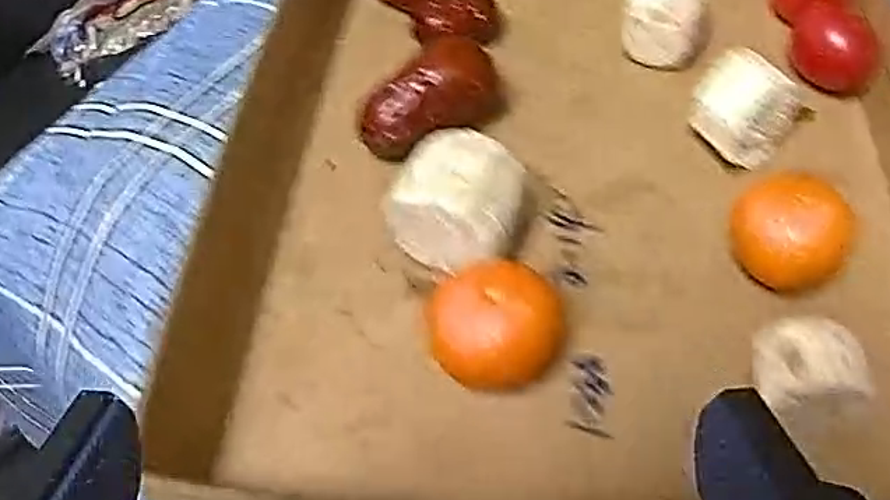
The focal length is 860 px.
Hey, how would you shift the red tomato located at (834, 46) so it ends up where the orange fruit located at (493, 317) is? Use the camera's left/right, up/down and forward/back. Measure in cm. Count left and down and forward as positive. (+12.2, +7.6, -6.1)
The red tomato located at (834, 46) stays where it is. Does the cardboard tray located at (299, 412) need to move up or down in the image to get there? up
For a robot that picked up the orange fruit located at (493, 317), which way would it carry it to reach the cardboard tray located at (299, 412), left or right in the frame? left
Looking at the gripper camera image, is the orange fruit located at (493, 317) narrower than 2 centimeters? nope
